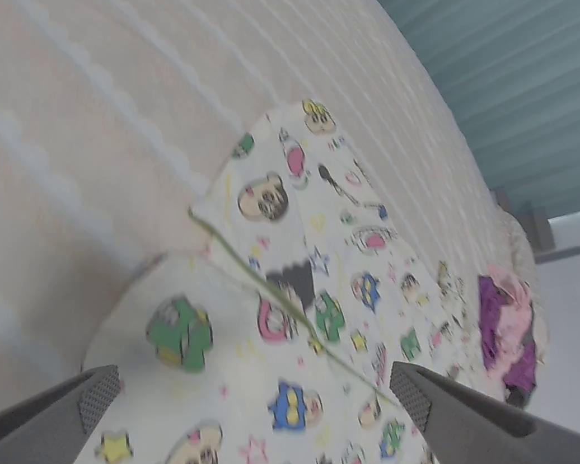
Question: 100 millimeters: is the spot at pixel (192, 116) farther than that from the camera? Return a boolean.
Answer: true

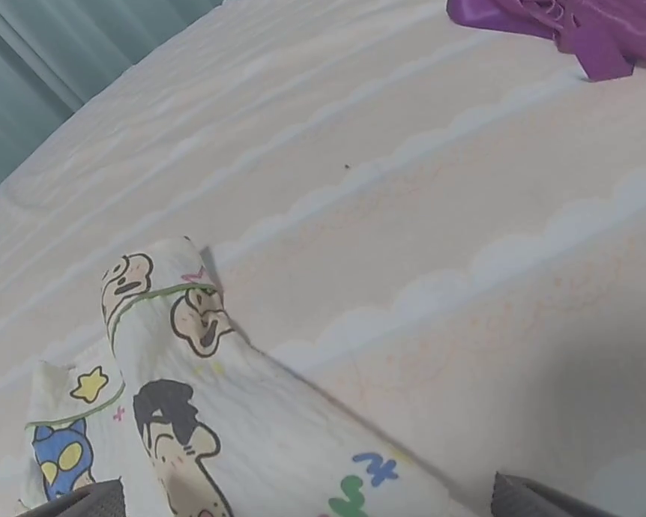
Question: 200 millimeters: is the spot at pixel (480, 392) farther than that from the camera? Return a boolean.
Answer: false

